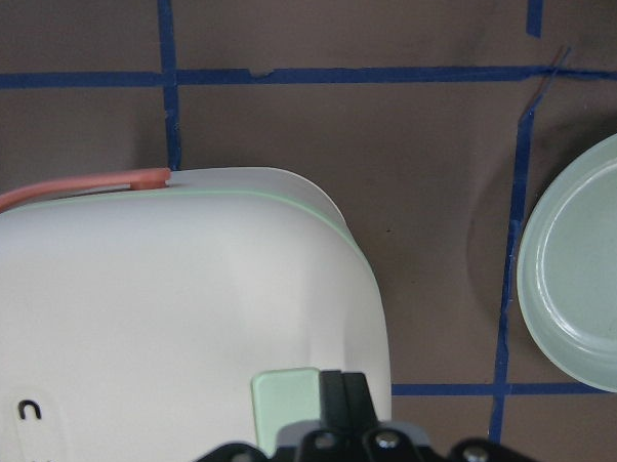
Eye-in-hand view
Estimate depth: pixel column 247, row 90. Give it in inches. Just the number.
12.8

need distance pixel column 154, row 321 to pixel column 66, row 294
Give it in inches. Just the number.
1.3

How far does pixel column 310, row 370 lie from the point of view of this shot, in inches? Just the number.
6.8

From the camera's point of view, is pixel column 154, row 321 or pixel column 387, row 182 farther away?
pixel column 387, row 182

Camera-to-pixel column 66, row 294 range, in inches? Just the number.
6.7

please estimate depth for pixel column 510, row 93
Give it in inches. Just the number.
12.8

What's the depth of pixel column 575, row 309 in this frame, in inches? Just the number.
13.8

